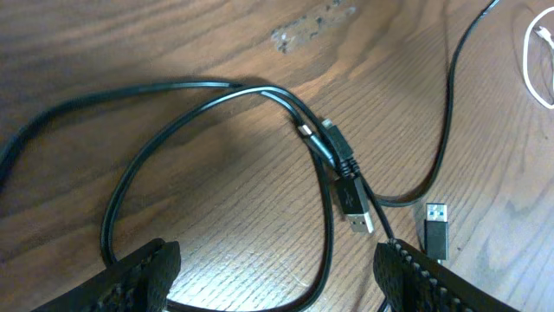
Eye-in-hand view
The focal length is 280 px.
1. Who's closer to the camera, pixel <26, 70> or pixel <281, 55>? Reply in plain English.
Pixel <26, 70> is in front.
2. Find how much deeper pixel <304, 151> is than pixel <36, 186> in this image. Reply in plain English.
6.2 cm more distance.
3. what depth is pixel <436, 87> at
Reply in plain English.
Pixel <436, 87> sits about 24.8 cm away.
